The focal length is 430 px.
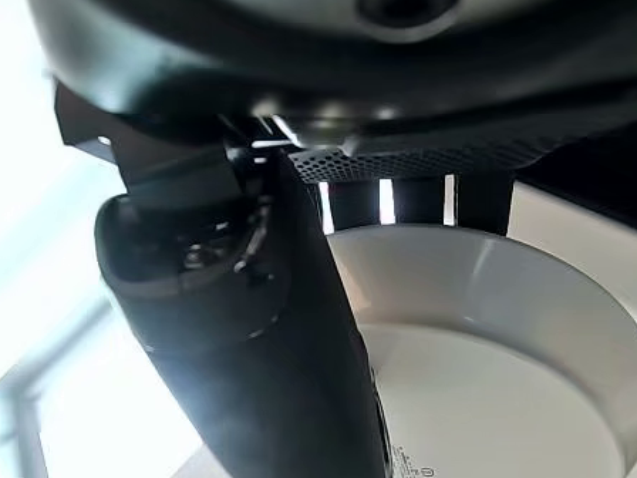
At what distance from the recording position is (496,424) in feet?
0.45

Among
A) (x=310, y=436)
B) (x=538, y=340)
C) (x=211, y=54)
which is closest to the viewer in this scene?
(x=211, y=54)

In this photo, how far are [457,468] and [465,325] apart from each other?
0.07 meters

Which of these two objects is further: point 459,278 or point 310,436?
point 459,278

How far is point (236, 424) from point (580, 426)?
12.0cm

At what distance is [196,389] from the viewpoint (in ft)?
0.21

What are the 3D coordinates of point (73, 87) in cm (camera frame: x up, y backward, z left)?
(1.7, -5.4, 2.8)

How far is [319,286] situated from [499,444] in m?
0.12

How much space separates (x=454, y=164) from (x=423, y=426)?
0.330ft

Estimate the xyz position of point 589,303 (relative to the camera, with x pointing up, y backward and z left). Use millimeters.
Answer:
(-21, -131, -87)

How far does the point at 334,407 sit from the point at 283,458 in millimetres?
13

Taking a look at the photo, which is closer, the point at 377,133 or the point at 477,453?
the point at 377,133

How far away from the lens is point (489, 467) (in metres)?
0.15

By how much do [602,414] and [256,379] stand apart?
123 mm

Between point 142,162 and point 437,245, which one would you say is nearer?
point 142,162

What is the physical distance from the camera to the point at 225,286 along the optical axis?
5.5 centimetres

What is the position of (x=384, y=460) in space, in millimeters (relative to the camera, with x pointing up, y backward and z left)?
(-47, -86, -14)

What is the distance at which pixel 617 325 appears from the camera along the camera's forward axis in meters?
0.13

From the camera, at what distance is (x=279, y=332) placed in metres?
0.06

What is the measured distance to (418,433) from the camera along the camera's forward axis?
0.479ft

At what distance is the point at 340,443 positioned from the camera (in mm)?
71

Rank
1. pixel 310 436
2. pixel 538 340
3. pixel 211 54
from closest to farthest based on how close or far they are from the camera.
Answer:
pixel 211 54
pixel 310 436
pixel 538 340

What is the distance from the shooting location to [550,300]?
0.417 feet
